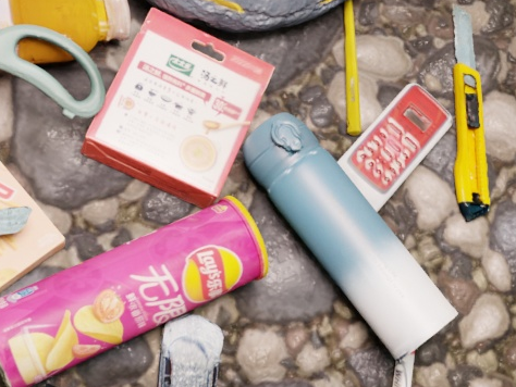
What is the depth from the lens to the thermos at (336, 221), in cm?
81.1
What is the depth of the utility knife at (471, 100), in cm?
92.0
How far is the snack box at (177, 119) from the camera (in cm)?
81.4
